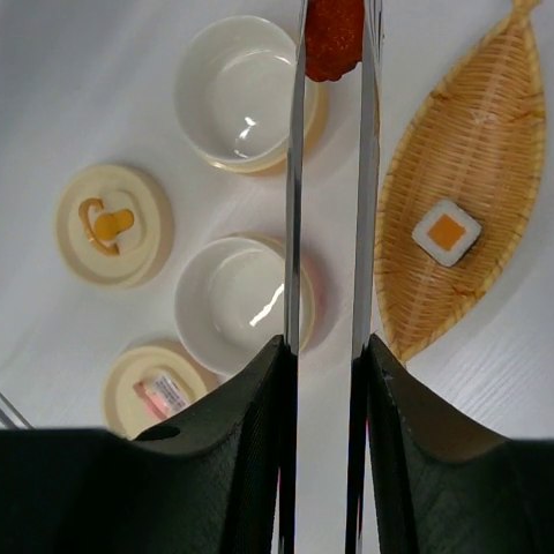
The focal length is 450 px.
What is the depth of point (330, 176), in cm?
38.0
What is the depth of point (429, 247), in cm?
33.7
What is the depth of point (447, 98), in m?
0.33
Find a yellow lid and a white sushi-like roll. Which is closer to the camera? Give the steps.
Yellow lid: pixel (112, 214), depth ≈ 40.6 cm
White sushi-like roll: pixel (446, 231), depth ≈ 33.5 cm
Comparison: 33.5 < 40.6
Closer to the camera: white sushi-like roll
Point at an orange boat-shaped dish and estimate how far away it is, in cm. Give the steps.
Pixel: (471, 147)
Opposite edges: (395, 154), (533, 203)
Apparent size = sqrt((533 - 395)^2 + (203 - 154)^2) = 146 px
Real size ≈ 10.6 cm
Depth = focal length * real size / apparent size = 450 * 10.6 / 146 = 32.7 cm
